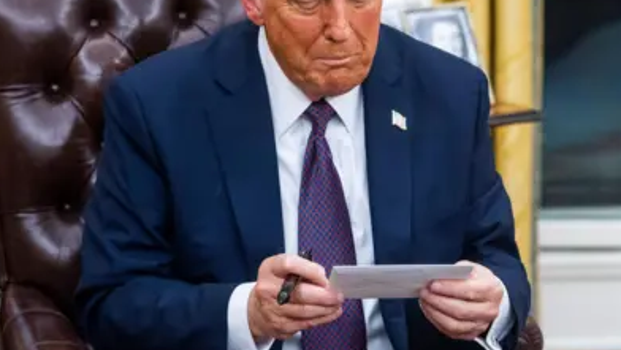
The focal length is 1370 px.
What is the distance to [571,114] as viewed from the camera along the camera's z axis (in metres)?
3.97

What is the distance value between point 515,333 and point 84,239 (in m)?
0.61

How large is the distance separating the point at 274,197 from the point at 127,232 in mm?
204

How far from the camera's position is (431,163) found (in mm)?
1919

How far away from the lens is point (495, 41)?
10.6ft

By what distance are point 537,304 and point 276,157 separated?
1.69m

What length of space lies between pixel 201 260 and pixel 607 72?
2375 mm

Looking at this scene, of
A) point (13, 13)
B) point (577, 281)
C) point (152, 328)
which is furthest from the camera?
point (577, 281)

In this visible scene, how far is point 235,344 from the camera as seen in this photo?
1.76 metres

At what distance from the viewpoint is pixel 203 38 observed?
2220mm

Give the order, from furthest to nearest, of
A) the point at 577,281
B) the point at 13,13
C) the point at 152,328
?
the point at 577,281, the point at 13,13, the point at 152,328

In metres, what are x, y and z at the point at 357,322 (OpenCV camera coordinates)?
(0.06, 0.20, 1.85)

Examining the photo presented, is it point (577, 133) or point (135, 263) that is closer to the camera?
point (135, 263)

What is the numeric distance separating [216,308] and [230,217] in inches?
5.8

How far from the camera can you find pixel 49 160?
2.26 m

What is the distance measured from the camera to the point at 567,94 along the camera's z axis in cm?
397

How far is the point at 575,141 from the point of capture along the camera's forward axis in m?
3.98

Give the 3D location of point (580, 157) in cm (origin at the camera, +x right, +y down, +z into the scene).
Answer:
(78, -5, 395)

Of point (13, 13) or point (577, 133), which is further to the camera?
point (577, 133)

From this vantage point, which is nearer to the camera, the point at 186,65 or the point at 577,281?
the point at 186,65

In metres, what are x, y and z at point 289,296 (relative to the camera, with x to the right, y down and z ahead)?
(-0.03, 0.15, 1.63)

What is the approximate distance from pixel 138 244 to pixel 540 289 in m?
1.99

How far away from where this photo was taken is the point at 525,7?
10.5 feet
